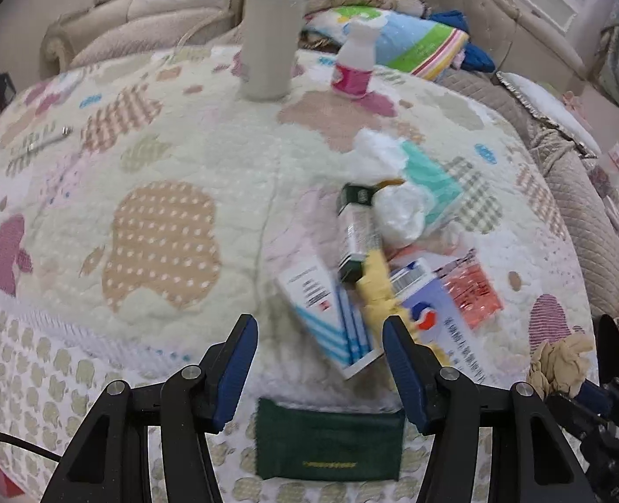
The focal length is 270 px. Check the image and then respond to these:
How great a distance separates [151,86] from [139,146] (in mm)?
148

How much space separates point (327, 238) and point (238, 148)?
12.3 centimetres

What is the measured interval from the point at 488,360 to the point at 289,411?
0.523 feet

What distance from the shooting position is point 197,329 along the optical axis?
156mm

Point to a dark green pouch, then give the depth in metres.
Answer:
[328, 444], 0.123 metres

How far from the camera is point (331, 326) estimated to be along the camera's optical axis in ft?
0.46

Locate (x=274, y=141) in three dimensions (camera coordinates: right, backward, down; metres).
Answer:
(-0.034, -0.246, -0.107)

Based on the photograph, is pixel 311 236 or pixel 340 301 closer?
pixel 340 301

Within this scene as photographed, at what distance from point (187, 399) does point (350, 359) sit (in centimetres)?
8.9

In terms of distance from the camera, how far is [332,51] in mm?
707

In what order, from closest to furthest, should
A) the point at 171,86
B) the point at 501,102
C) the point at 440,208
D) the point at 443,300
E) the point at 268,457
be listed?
the point at 268,457, the point at 443,300, the point at 440,208, the point at 171,86, the point at 501,102

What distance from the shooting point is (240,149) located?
23.5 cm

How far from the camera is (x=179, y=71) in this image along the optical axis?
0.31 meters

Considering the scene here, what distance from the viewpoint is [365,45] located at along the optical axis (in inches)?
9.83

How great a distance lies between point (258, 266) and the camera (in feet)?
0.60

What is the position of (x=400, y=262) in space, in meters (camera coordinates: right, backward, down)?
(0.069, -0.197, 0.008)

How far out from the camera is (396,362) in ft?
0.31

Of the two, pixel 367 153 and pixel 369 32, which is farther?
pixel 369 32
